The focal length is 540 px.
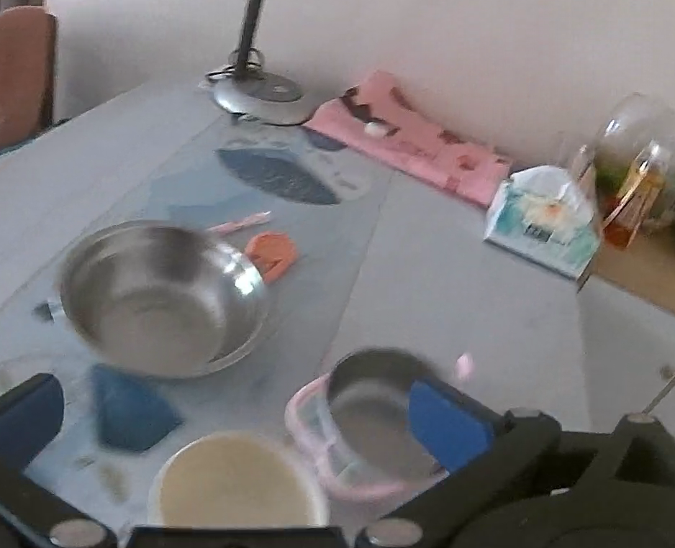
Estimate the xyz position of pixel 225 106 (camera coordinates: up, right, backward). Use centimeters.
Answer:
(28.0, -18.2, -85.0)

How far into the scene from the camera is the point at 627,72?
34.88 inches

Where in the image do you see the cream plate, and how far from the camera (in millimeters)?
[239,485], 352 millimeters

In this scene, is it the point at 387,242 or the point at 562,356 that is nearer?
the point at 562,356

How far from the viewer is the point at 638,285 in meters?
0.779

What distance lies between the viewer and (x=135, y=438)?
1.270ft

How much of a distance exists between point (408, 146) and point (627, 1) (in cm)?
53.4

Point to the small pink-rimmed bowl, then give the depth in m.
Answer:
(369, 416), 0.429 m

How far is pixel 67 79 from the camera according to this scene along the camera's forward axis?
1192mm

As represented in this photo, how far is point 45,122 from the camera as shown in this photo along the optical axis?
1.144 m

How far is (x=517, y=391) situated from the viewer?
21.81 inches

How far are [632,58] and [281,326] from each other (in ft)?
2.821

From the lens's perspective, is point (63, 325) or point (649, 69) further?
point (649, 69)

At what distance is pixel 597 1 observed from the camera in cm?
82.8

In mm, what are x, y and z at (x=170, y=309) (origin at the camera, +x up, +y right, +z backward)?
(-35, -159, -492)

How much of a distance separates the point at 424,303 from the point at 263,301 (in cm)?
22.8

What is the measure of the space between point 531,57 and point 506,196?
15.24 inches

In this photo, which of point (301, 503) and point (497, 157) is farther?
point (497, 157)

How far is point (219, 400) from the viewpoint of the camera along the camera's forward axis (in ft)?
1.448
